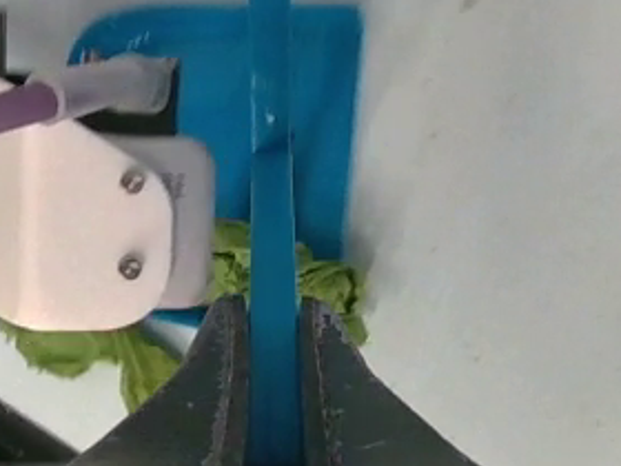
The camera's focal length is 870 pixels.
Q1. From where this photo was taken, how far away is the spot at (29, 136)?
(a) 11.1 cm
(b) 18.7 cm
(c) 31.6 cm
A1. (b) 18.7 cm

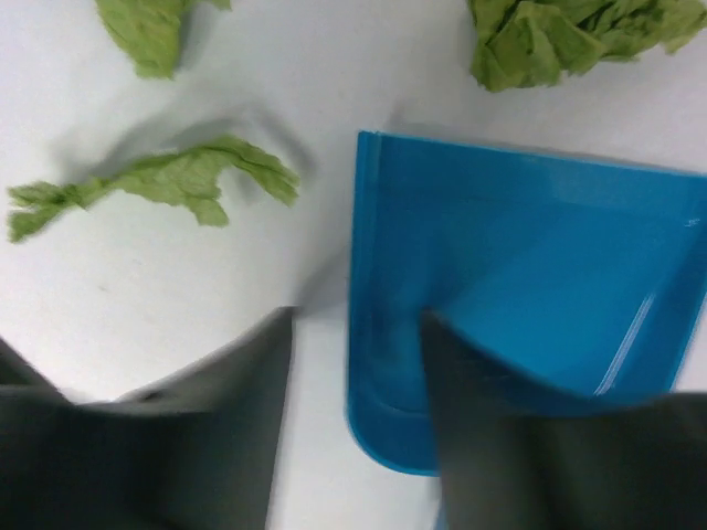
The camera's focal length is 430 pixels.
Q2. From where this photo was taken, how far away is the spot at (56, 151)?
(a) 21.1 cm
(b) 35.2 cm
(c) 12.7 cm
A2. (c) 12.7 cm

